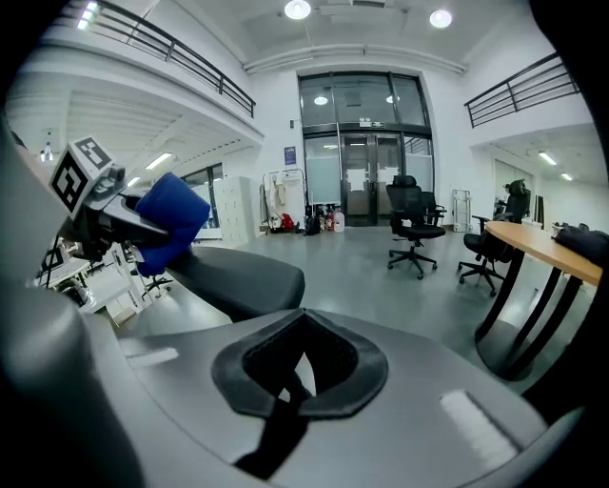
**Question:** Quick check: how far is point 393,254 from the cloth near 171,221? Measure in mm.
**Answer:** 2168 mm

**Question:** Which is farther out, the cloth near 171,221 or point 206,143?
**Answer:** Point 206,143

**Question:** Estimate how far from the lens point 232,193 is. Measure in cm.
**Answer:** 329.3 cm

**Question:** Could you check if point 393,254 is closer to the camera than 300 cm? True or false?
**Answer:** True

